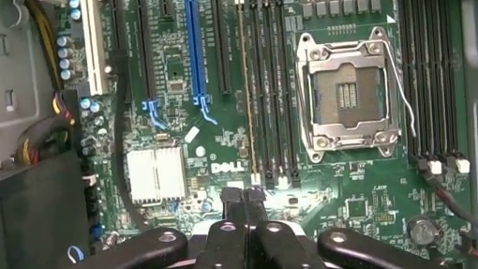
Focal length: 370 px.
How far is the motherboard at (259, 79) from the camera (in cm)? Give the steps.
True size: about 30.9 cm
Edge pixels: (77, 90), (462, 67)
Apparent size = sqrt((462 - 77)^2 + (90 - 67)^2) = 386 px
Distance from the camera = focal length * true size / apparent size = 370 * 30.9 / 386 = 29.6 cm
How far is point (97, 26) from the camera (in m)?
0.296
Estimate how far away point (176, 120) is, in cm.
30.5
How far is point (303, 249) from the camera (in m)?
0.095
